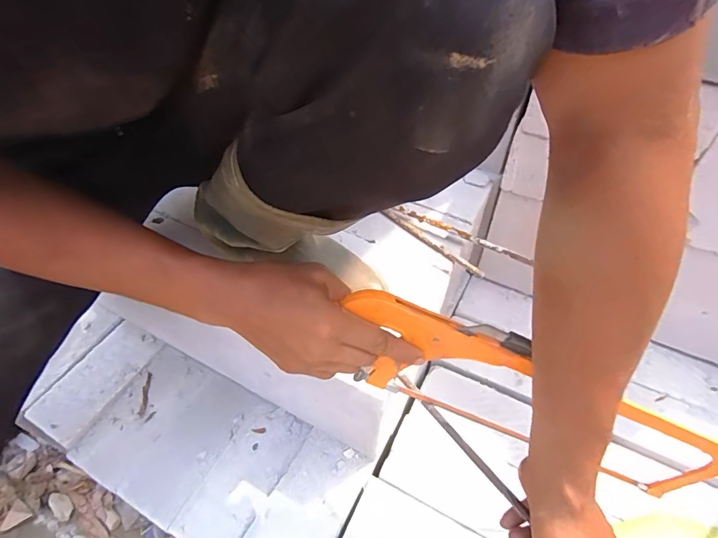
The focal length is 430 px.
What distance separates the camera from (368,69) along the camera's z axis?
146 mm

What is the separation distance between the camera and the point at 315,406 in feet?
1.947

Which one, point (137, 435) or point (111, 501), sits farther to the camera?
point (111, 501)

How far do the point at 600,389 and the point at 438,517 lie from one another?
0.371 m

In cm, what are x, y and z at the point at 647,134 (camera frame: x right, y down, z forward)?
(13.5, -6.3, 20.3)

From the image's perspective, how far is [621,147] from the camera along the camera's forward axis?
0.210m

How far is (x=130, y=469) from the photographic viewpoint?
0.595 m

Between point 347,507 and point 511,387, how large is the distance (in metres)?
0.295

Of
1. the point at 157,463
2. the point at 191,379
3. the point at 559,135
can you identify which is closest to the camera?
the point at 559,135

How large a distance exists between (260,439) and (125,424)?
0.204 meters

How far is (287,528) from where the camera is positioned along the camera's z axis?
0.528 m

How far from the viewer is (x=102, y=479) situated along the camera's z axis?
585mm

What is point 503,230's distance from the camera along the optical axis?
2.199 ft

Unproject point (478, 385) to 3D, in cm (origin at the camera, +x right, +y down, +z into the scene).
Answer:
(18.2, 17.8, 66.0)

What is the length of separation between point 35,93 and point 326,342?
231 mm

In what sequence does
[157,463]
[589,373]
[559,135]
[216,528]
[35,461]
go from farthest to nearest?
[35,461]
[157,463]
[216,528]
[589,373]
[559,135]

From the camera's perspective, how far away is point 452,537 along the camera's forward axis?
1.744 feet

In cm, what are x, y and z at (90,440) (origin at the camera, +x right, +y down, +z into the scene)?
(-38.6, 24.7, 61.2)

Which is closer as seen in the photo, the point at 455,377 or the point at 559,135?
the point at 559,135

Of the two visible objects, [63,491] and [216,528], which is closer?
[216,528]

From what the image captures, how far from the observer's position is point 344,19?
14.0 cm

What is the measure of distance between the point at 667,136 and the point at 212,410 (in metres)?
0.633

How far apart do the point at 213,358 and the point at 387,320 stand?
0.396 metres
